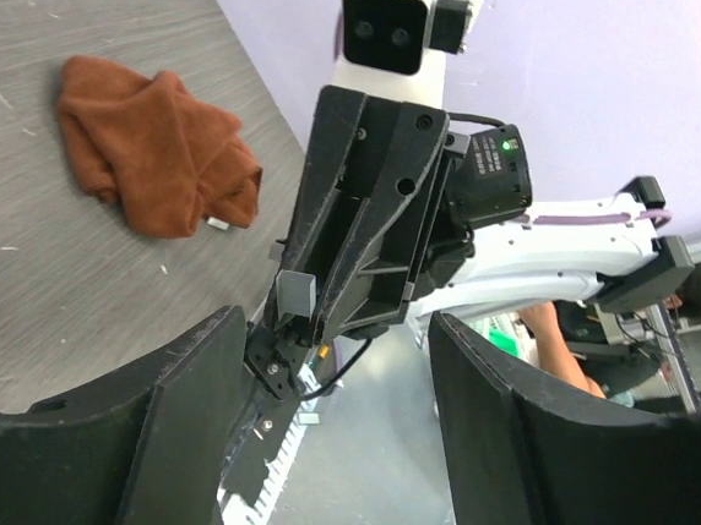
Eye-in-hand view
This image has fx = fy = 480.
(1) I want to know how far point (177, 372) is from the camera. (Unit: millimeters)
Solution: 90
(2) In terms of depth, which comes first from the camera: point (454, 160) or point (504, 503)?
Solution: point (504, 503)
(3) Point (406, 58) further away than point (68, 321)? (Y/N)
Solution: N.
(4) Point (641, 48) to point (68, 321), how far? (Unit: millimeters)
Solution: 689
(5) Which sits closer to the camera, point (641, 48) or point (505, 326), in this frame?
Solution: point (641, 48)
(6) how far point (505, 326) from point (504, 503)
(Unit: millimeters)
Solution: 967
